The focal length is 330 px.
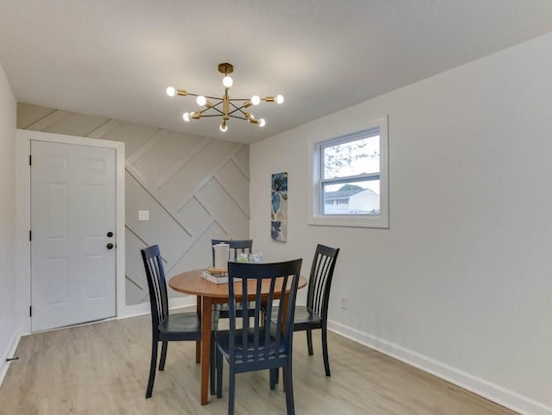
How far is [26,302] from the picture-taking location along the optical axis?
126 inches

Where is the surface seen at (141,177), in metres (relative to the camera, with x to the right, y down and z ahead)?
(-1.64, -0.37, 3.92)

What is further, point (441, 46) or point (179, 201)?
point (179, 201)

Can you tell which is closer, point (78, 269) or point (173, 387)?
point (173, 387)

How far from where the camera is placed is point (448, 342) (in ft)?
8.20

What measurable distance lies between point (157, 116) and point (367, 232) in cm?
256

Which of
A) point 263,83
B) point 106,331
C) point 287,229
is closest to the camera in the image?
point 263,83

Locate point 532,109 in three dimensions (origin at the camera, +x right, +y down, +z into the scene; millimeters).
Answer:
(1604, -615, 2120)

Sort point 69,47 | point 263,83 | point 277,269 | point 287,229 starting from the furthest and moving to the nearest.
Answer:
point 287,229, point 263,83, point 69,47, point 277,269

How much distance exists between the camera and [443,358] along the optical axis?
252 centimetres

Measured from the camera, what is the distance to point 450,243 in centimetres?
251

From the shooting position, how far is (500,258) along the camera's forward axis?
2248mm

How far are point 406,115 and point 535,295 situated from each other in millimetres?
1603

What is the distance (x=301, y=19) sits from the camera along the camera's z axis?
6.16 feet

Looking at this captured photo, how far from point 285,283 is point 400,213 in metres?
1.46

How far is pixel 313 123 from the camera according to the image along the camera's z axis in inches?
149

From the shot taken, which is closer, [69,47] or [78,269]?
[69,47]

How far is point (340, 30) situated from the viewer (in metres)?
1.99

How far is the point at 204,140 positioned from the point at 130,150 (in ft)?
3.28

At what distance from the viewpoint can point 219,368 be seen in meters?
2.16

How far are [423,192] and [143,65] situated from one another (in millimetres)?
2392

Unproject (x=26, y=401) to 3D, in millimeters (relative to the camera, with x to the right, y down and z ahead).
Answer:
(-1621, 1261, 2068)

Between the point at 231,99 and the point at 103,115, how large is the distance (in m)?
1.71
